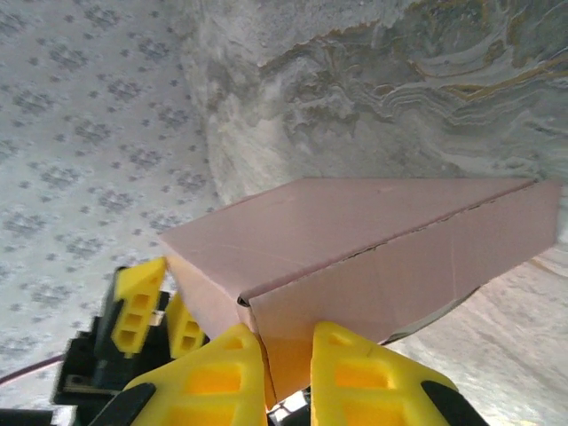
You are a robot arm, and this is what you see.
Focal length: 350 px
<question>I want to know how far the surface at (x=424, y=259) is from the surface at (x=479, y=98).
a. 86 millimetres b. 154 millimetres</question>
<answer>a. 86 millimetres</answer>
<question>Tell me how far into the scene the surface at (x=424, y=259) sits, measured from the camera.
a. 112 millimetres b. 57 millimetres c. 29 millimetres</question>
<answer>a. 112 millimetres</answer>
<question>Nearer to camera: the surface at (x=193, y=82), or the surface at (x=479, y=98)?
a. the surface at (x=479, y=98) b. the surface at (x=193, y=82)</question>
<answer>a. the surface at (x=479, y=98)</answer>
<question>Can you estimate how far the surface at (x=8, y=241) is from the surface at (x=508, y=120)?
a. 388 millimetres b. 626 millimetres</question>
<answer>b. 626 millimetres</answer>
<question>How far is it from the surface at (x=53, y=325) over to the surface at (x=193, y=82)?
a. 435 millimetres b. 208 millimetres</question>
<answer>a. 435 millimetres</answer>
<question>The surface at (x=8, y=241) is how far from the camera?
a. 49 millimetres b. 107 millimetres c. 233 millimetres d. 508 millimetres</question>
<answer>d. 508 millimetres</answer>
